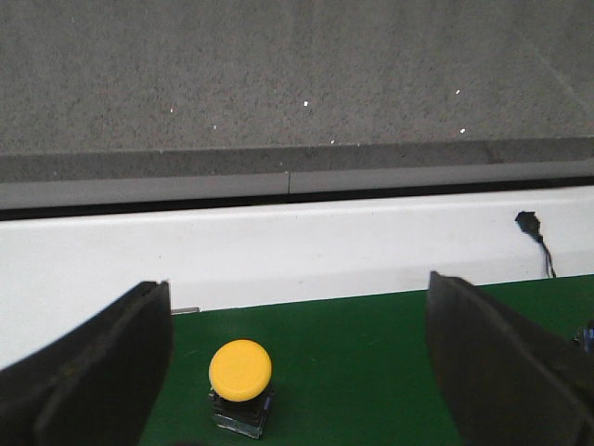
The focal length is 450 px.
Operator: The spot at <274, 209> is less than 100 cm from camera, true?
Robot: Yes.
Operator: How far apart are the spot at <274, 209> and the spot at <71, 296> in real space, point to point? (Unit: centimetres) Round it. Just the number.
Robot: 24
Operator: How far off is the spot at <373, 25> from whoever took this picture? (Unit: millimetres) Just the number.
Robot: 716
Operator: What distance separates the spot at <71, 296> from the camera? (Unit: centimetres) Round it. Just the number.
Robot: 47
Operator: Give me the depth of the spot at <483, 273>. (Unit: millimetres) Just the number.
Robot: 514
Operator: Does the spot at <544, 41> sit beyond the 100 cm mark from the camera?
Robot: No.
